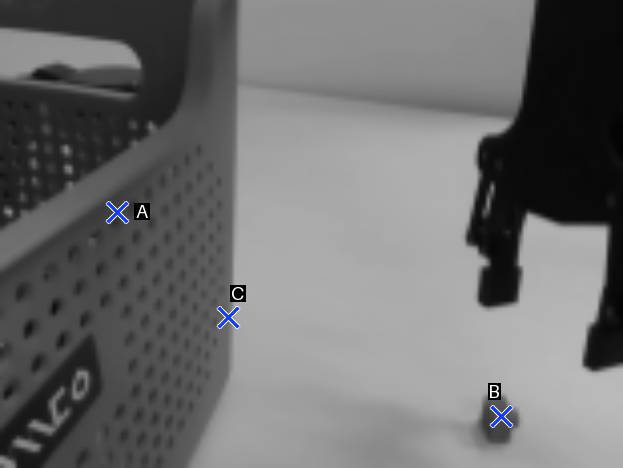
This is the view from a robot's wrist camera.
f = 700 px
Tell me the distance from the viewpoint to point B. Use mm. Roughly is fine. About 320 mm
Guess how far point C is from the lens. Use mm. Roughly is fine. About 314 mm
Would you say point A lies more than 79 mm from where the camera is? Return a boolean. True
